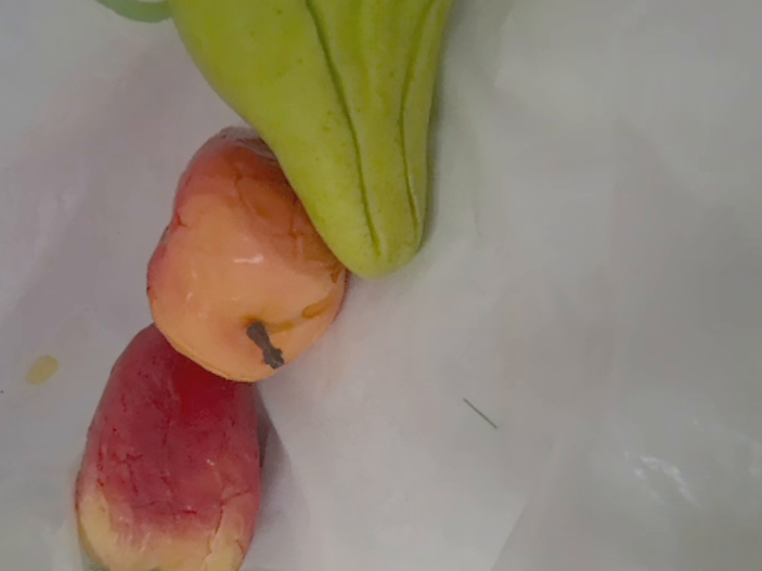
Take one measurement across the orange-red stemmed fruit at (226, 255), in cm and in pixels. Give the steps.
True span ≈ 4.6 cm
Edges: (178, 191), (299, 353)
Span in the image = √((299 − 178)² + (353 − 191)²) = 202 px
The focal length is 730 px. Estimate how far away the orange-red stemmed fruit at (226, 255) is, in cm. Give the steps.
Distance from the camera = focal length × true span ÷ span in the image = 730 × 4.6 ÷ 202 = 16.6 cm
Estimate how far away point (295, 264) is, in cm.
16.7
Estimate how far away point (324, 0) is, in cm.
13.8
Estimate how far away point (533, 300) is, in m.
0.15
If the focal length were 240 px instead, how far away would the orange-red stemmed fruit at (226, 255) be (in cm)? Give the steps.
Distance from the camera = focal length × true span ÷ span in the image = 240 × 4.6 ÷ 202 = 5.5 cm
